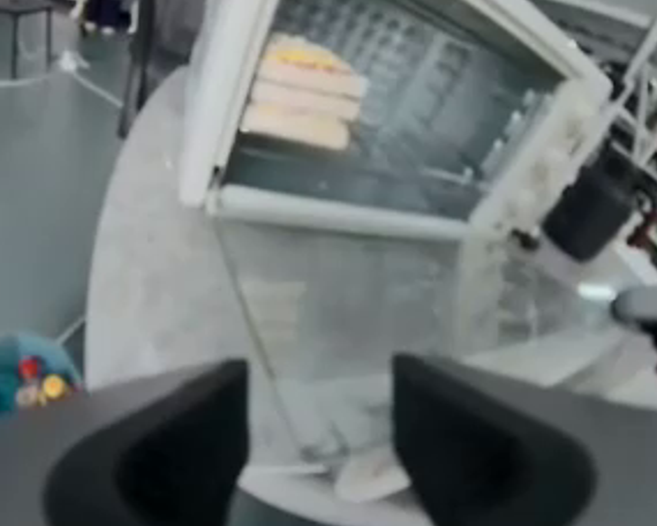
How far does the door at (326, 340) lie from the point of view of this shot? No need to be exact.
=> 25 cm from the camera.
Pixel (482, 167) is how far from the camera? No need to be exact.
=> The camera is 41 cm from pixel (482, 167).
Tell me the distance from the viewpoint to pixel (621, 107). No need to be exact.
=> It's 118 cm away.
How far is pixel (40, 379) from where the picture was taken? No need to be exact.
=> Depth: 55 cm.
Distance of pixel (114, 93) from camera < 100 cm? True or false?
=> False
